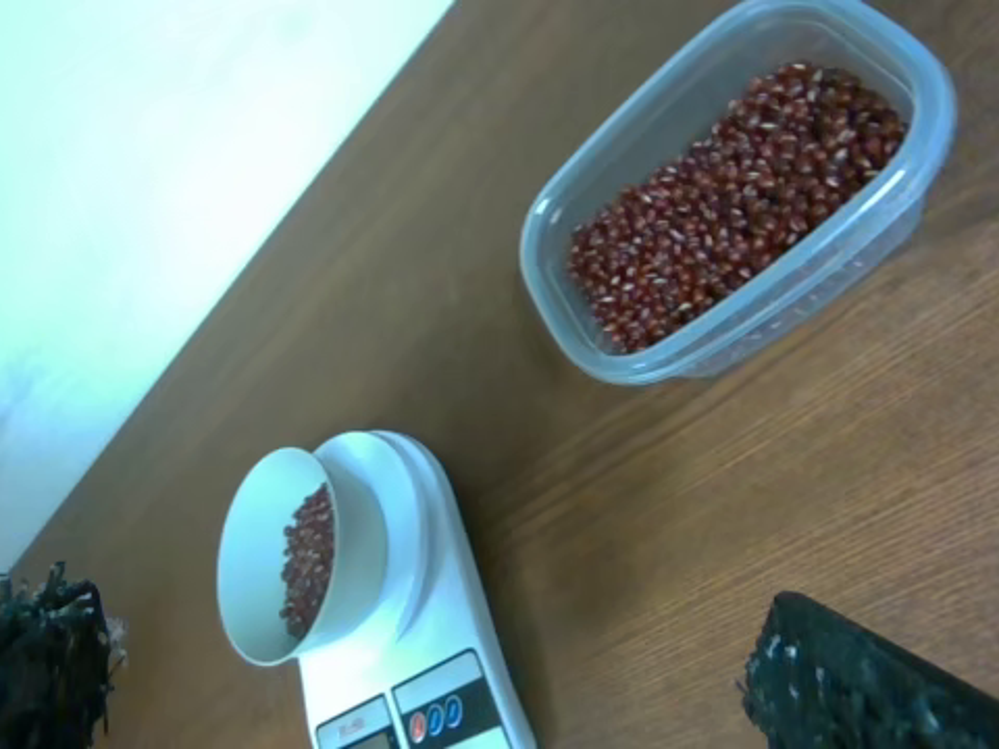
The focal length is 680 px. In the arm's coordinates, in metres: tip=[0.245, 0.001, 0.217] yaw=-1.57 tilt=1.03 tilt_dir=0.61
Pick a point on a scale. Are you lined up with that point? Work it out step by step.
Scale: pixel (406, 685)
Going straight down, the gripper lands at: (869, 622)
Gap right in the image ≈ -0.227 m
Gap up in the image ≈ -0.034 m
Image right, in the arm's axes = (cos(yaw), sin(yaw)) = (cos(-1.57), sin(-1.57)) = (0.001, -1.000)
Image up, in the arm's axes = (-sin(yaw), cos(yaw)) = (1.000, 0.001)
Move = gap right × image right + gap up × image up = -0.227 × (0.001, -1.000) + (-0.034) × (1.000, 0.001) = (-0.034, 0.227) m
Target = tip + move = (0.245, 0.001) + (-0.034, 0.227) = (0.211, 0.228) m
Length of the move = √((-0.034)² + 0.227²) = 0.230 m
Lined up (within 0.02 m)? 0.230 ≥ 0.02, so no
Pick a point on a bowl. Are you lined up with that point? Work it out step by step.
Bowl: pixel (290, 475)
Going straight down, the gripper lands at: (869, 622)
Gap right in the image ≈ -0.290 m
Gap up in the image ≈ 0.085 m
Image right, in the arm's axes = (cos(yaw), sin(yaw)) = (cos(-1.57), sin(-1.57)) = (0.001, -1.000)
Image up, in the arm's axes = (-sin(yaw), cos(yaw)) = (1.000, 0.001)
Move = gap right × image right + gap up × image up = -0.290 × (0.001, -1.000) + 0.085 × (1.000, 0.001) = (0.085, 0.290) m
Target = tip + move = (0.245, 0.001) + (0.085, 0.290) = (0.330, 0.291) m
Length of the move = √(0.085² + 0.290²) = 0.302 m
Lined up (within 0.02 m)? 0.302 ≥ 0.02, so no
